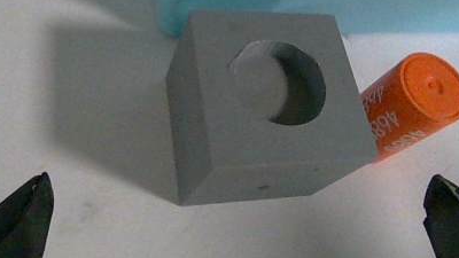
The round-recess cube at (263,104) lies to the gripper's right.
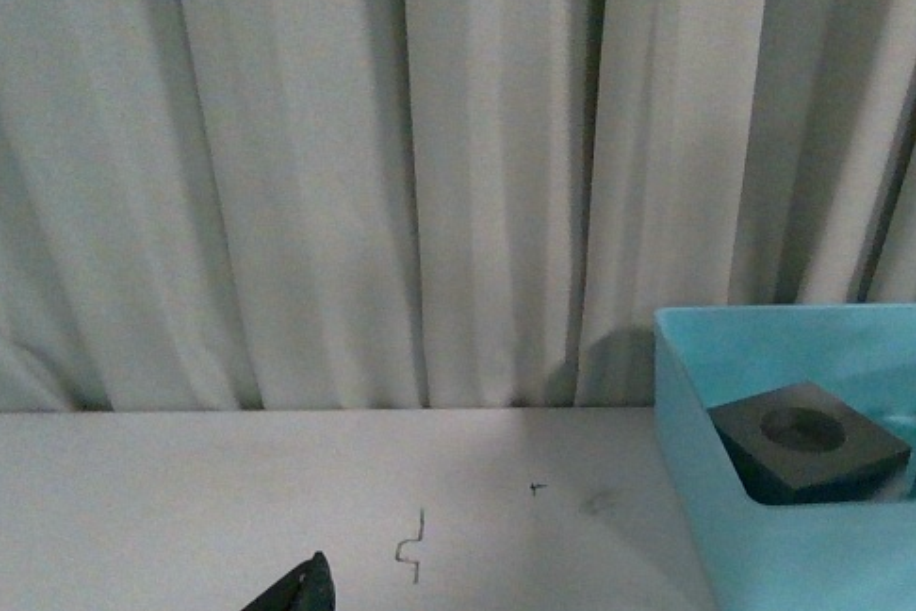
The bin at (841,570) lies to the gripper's right.
